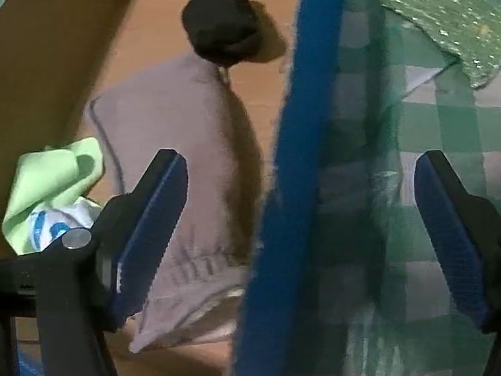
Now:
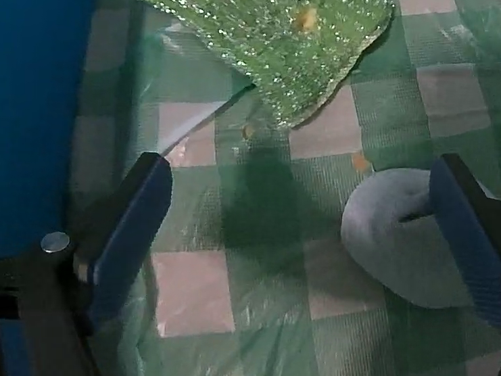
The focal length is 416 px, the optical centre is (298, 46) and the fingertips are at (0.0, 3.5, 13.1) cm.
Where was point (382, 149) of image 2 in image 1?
out of view
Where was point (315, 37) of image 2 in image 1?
[488, 40]
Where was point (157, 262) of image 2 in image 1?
[403, 159]
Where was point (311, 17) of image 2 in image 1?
[485, 29]
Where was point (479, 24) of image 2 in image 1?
out of view
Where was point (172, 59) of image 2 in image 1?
[408, 42]
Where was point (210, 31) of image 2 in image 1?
[434, 28]
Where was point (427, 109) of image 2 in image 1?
out of view
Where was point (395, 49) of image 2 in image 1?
out of view
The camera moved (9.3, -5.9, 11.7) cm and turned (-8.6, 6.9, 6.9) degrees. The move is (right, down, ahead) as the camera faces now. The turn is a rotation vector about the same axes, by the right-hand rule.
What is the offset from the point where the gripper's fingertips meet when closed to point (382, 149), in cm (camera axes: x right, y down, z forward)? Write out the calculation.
In image 1: out of view, so can't triangulate
Estimated depth ~ 16.8 cm
Right of the camera ~ 3.5 cm
Down from the camera ~ 4.3 cm
Offset = (right, down, depth) - fingertips = (3.5, 4.3, 16.8) - (0.0, 3.5, 13.1) = (3.5, 0.8, 3.7) cm
Between the fingers? no
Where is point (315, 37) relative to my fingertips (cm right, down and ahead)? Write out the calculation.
In image 1: (488, 40)
Lens distortion: too large to triangulate
Estimated depth ~ 17.6 cm
Right of the camera = (x - centre x) * depth / focal length = (315 - 298) * 17.6 / 416 = 0.7 cm
Down from the camera = (y - centre y) * depth / focal length = (37 - 46) * 17.6 / 416 = -0.4 cm
Offset = (right, down, depth) - fingertips = (0.7, -0.4, 17.6) - (0.0, 3.5, 13.1) = (0.7, -3.9, 4.5) cm
Between the fingers? no
